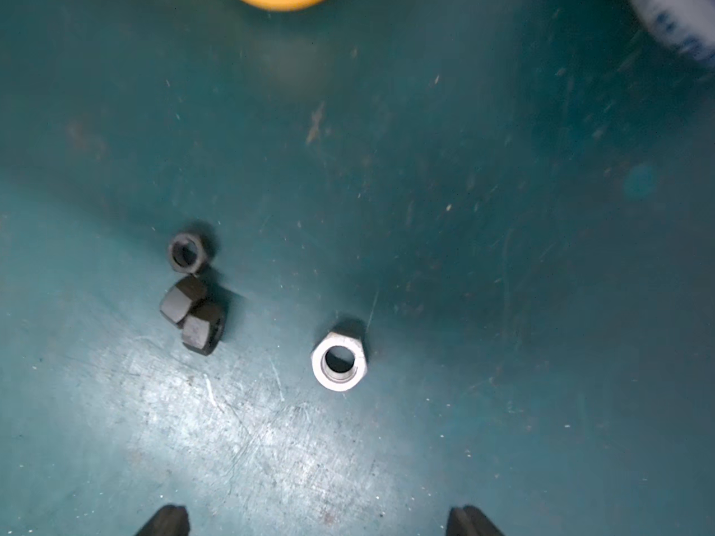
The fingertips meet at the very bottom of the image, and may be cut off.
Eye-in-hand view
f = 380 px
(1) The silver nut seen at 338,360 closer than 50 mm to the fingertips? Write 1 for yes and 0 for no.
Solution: 0
